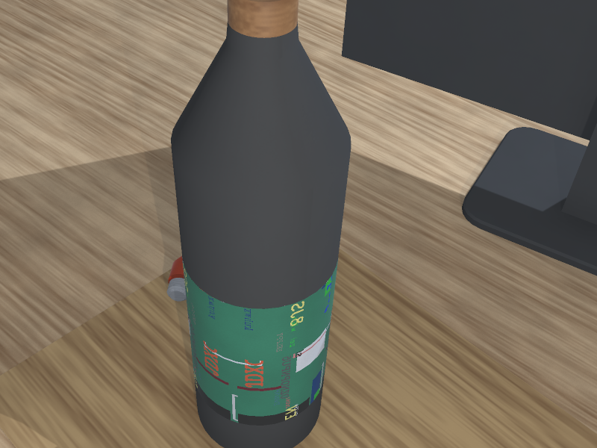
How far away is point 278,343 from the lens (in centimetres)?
39.6

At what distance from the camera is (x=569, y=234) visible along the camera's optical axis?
2.084ft

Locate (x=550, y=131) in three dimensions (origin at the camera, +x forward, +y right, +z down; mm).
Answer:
(765, 269, -99)

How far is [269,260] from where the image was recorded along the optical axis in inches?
13.72

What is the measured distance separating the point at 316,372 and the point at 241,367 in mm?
57

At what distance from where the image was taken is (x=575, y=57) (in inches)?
23.37

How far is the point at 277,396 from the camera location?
1.419 feet

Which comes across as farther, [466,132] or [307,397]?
[466,132]

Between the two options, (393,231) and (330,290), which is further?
(393,231)

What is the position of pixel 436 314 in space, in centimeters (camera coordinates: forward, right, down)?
(57.6, 11.1, 7.3)

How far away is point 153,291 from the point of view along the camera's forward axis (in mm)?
580

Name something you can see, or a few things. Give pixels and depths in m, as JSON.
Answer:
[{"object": "bottle", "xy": [260, 228], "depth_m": 0.333}]

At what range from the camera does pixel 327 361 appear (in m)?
0.539

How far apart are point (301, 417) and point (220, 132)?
227mm

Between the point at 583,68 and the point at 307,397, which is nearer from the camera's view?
the point at 307,397

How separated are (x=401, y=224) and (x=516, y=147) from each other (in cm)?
16.6

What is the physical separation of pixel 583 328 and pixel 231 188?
1.226ft

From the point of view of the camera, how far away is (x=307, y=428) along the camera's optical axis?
1.589ft
